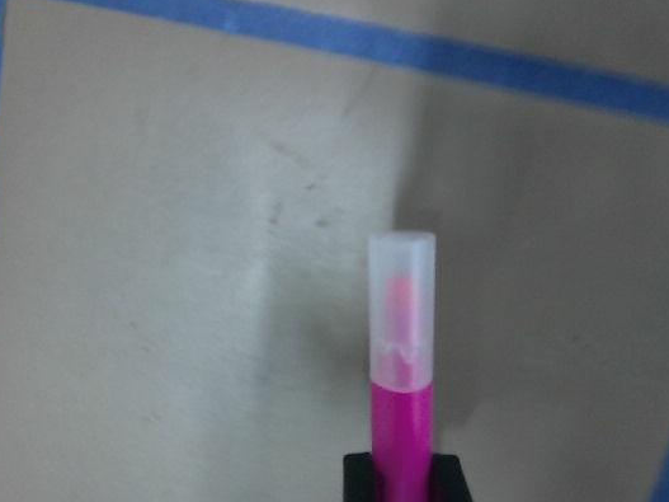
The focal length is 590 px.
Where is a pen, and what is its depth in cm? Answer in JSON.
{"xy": [400, 256], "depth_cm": 14.3}
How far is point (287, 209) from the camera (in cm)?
17.1
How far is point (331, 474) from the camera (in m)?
0.19
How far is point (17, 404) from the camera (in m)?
0.19
